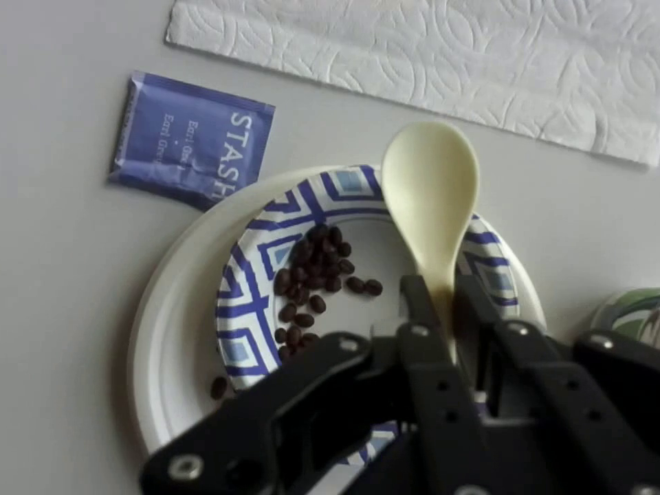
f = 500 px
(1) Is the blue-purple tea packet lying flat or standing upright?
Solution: Lying flat
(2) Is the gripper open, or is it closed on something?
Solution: Closed on an object
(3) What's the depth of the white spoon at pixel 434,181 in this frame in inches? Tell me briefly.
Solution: 7.2 in or so.
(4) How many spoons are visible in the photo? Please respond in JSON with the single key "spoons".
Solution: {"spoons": 1}
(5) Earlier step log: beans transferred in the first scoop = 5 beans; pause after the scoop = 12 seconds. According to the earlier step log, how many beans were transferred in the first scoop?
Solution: 5 beans
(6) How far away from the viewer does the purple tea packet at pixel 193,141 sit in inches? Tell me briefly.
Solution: Estimated at 10.8 in.
